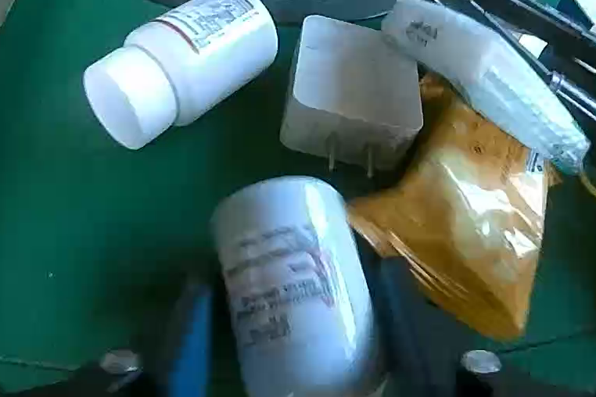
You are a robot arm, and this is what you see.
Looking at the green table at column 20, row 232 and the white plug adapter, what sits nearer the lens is the green table.
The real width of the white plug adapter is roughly 1.8 in.
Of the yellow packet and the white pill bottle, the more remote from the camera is the yellow packet.
